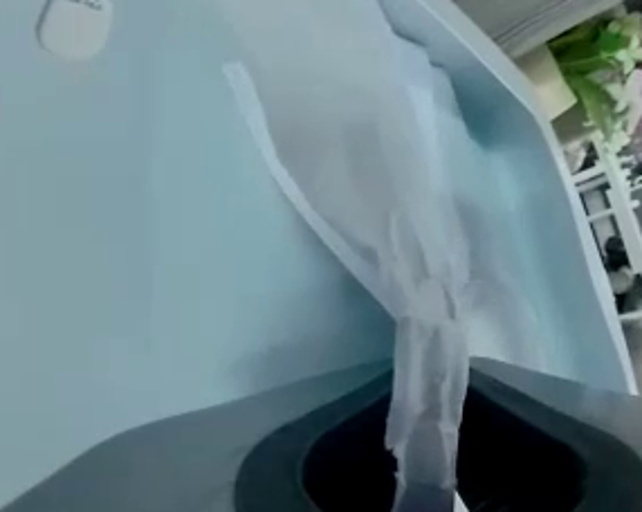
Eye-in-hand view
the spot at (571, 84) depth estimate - 22.4 centimeters
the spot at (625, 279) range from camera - 200.4 centimeters
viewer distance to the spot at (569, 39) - 21.0 centimeters
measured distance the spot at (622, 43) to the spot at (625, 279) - 284.0 centimeters
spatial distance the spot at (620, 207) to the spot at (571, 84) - 229.2 centimeters
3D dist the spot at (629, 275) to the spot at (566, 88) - 278.5 centimeters
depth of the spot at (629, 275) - 196.4 centimeters
